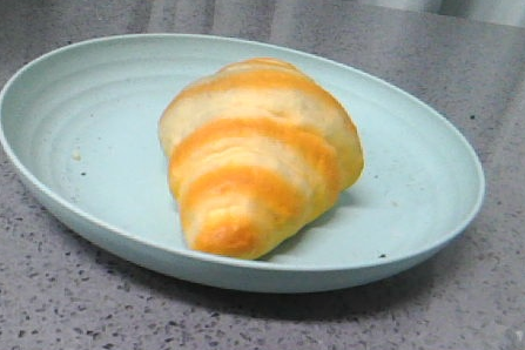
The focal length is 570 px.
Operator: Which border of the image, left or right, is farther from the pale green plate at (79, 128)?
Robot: right
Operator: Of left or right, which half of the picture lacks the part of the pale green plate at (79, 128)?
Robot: right
